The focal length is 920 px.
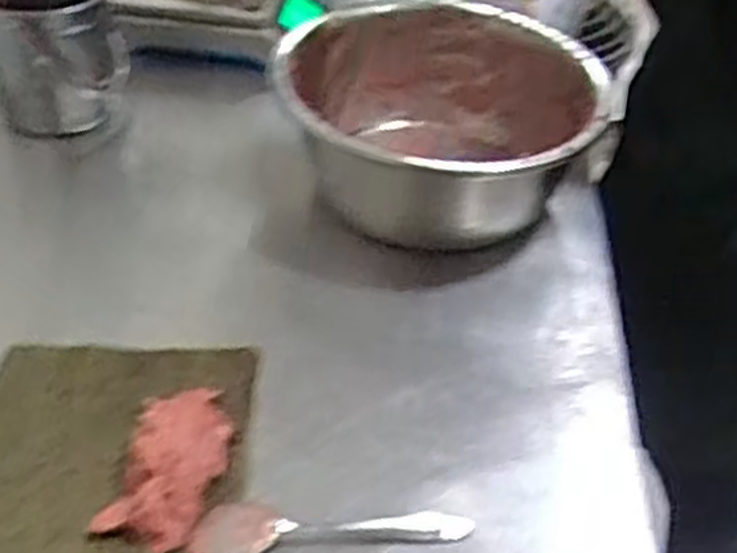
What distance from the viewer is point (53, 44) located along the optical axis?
0.860 m

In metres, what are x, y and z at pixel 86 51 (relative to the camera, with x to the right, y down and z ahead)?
(-0.274, -0.220, 0.905)

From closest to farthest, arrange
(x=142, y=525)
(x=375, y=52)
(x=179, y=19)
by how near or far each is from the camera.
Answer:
(x=142, y=525)
(x=375, y=52)
(x=179, y=19)

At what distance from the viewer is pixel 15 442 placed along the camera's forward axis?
62.7 cm

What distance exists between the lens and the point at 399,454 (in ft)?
2.053

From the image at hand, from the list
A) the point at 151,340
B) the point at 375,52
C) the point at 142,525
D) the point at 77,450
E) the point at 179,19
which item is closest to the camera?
the point at 142,525

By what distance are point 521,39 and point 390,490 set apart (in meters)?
0.485

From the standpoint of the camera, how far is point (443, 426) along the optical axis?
25.43 inches

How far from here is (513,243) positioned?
806 mm

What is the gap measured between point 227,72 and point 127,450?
1.699 ft

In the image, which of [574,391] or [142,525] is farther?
[574,391]

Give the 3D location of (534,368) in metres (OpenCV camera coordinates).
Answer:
(0.127, 0.070, 0.696)

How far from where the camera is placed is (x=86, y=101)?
872 millimetres

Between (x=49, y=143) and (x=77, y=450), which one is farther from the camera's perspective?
(x=49, y=143)

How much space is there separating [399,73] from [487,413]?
1.248ft

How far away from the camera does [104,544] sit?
56.8 centimetres

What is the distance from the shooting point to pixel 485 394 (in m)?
0.674

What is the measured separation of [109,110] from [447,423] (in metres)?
0.492

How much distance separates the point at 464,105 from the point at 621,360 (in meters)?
0.332

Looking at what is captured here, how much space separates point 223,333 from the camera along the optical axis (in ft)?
2.372

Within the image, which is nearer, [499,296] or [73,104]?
[499,296]

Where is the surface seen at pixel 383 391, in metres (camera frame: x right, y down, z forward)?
(0.011, 0.083, 0.668)

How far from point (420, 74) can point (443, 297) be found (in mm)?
268
